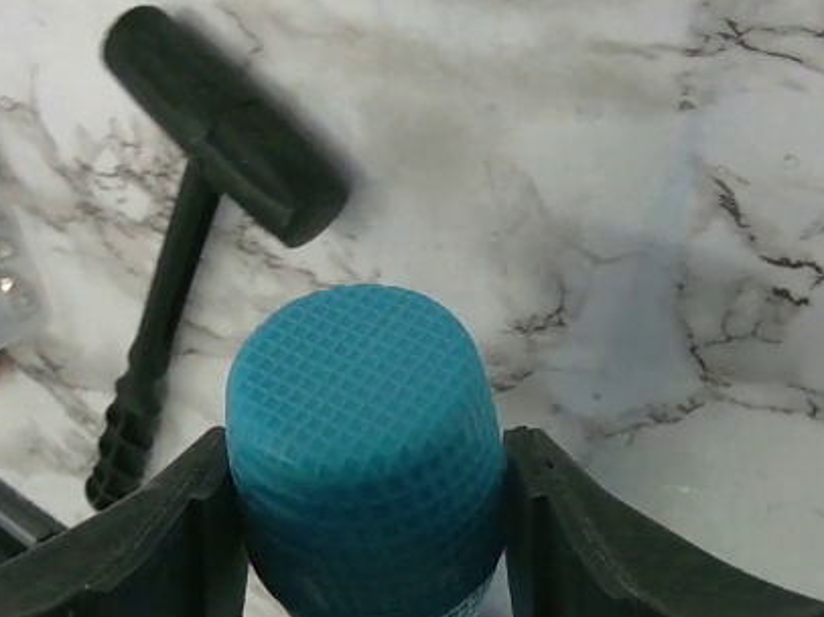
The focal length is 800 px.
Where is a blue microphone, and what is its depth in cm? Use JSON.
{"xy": [362, 431], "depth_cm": 10.6}
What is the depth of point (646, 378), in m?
0.17
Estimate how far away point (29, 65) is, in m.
0.26
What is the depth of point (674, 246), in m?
0.16
